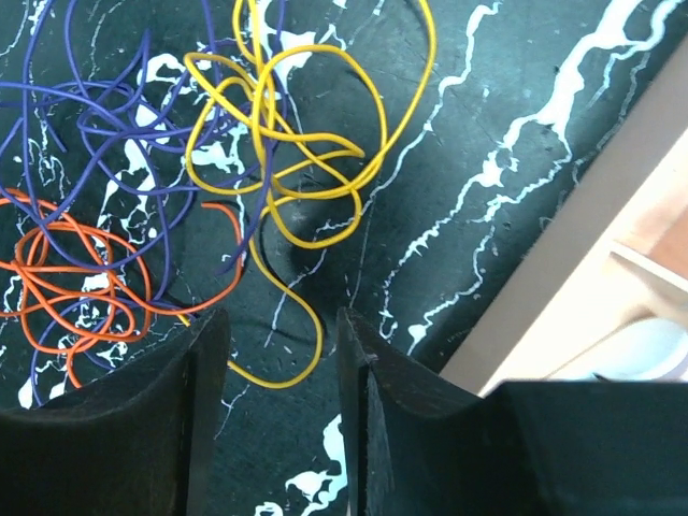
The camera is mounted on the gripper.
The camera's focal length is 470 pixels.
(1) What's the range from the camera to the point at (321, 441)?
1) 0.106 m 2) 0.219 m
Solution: 2
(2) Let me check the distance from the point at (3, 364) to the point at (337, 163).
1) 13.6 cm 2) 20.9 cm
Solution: 2
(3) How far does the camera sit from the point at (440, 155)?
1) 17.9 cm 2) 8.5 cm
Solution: 1
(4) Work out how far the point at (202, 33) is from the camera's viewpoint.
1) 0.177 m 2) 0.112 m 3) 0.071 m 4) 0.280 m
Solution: 1
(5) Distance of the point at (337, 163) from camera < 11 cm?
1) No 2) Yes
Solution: 1
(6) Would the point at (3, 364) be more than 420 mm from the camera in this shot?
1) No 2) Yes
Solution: 1
